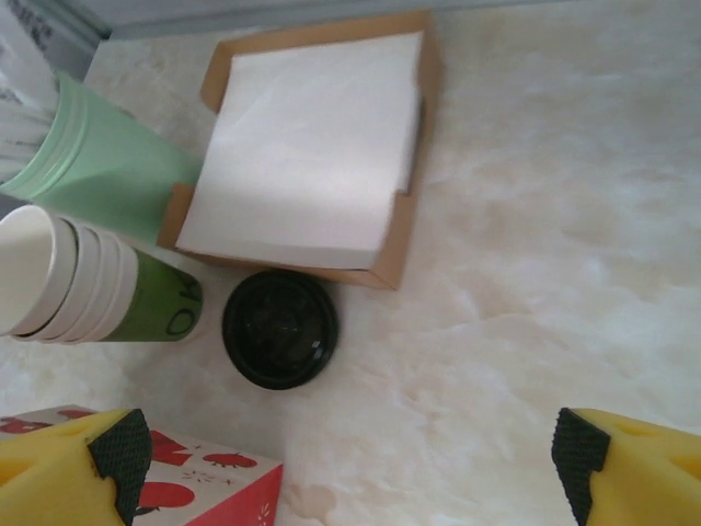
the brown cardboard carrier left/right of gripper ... Right.
